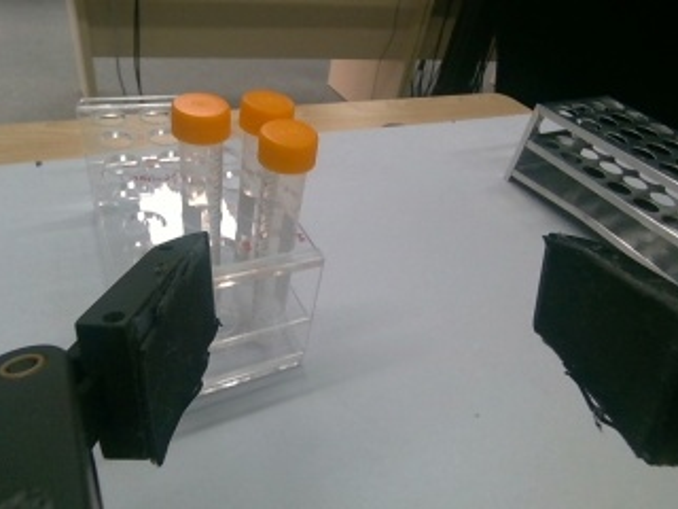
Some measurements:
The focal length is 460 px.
How about the orange cap near [202, 113], does it exceed 0.008 meters across?
=> Yes.
